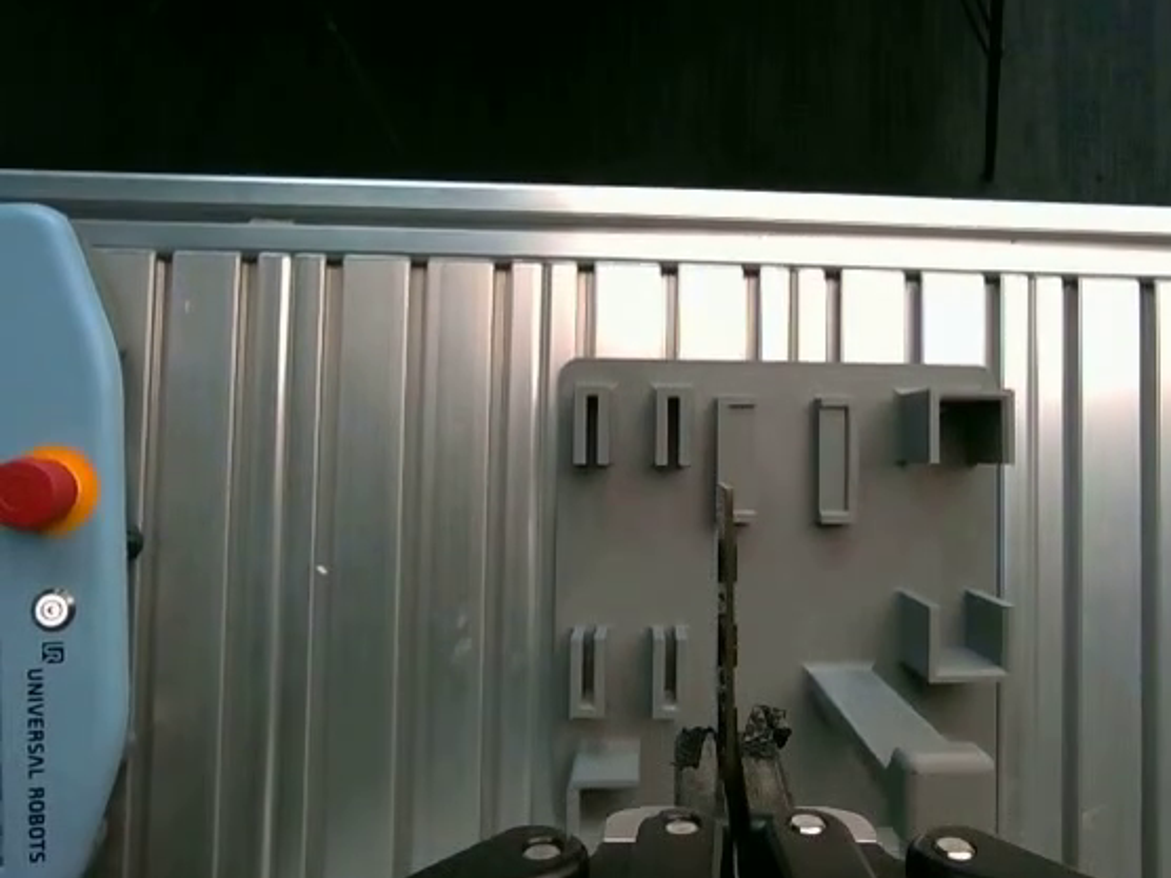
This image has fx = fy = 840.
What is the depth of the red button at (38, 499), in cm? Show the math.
Actual size ≈ 2.8 cm
Opposite edges: (38, 457), (38, 529)
Apparent size = 529 - 457 = 72 px
Distance = focal length * actual size / apparent size = 840 * 2.8 / 72 = 32.7 cm
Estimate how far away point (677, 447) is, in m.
0.377
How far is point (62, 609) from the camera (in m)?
0.341
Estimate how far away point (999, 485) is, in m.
0.397
